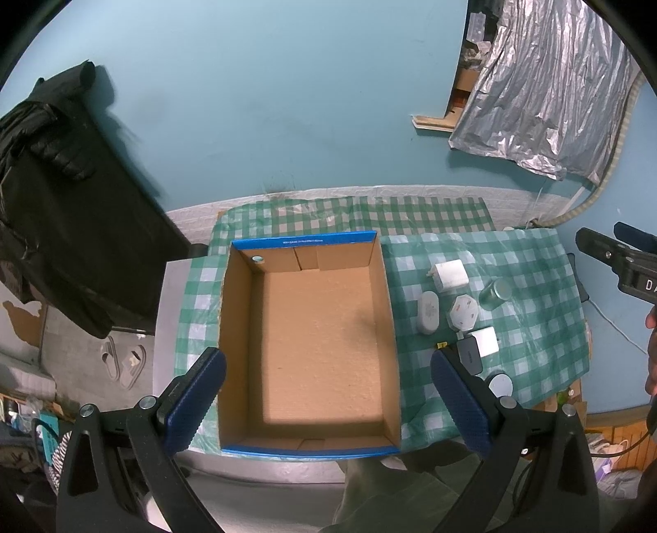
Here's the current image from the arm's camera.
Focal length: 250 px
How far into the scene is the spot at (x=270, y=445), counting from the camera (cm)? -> Roughly 29.4cm
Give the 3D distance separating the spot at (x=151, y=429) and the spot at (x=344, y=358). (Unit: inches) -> Roughly 14.2in
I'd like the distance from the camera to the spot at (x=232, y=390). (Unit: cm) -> Roughly 31.4cm
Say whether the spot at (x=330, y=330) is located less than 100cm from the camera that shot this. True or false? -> True
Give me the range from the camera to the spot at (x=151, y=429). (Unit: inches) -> Roughly 2.0in
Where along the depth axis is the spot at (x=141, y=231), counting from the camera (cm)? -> Roughly 76.9cm
